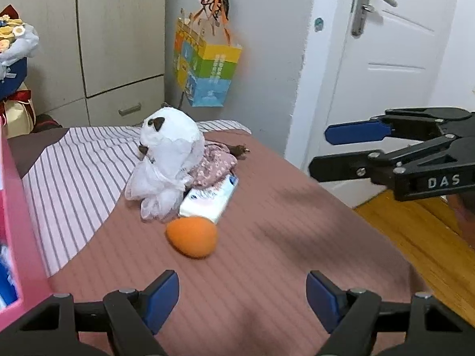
the white plush toy @ (x=170, y=150) depth from viewpoint = 30.0 centimetres
the orange egg-shaped sponge depth from viewpoint = 27.3 centimetres
3D dist the orange egg-shaped sponge @ (x=192, y=236) to the white plush toy @ (x=170, y=150) = 9.3 centimetres
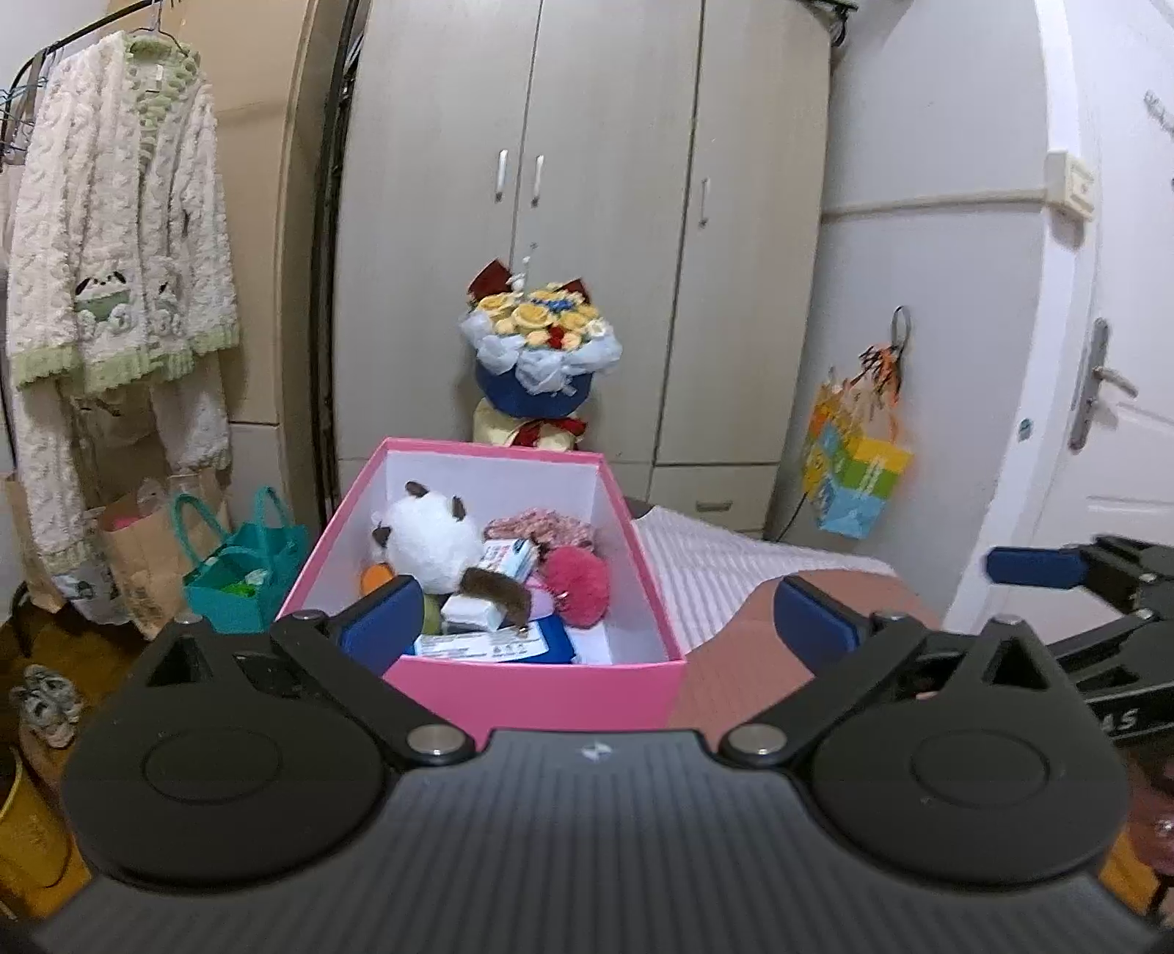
the wardrobe depth from viewpoint = 97.6 centimetres
the flower bouquet depth from viewpoint = 81.3 centimetres
3D dist the flower bouquet @ (x=540, y=343) to the pink box @ (x=621, y=684) = 64.2 centimetres
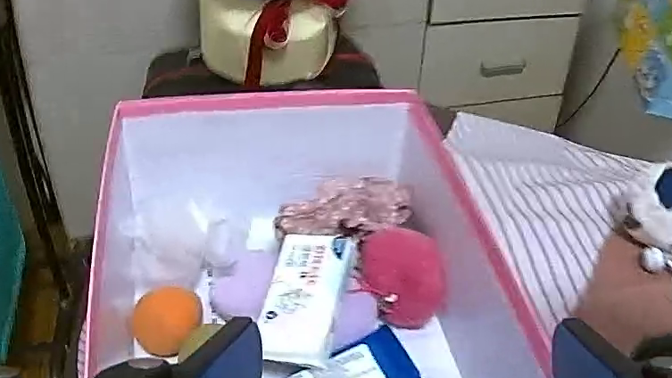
the orange ball depth from viewpoint = 35.7 centimetres
the pink pompom @ (x=400, y=262) depth from viewpoint = 39.4 centimetres
3D dist the orange ball @ (x=167, y=315) to the pink pompom @ (x=400, y=262) = 14.0 centimetres
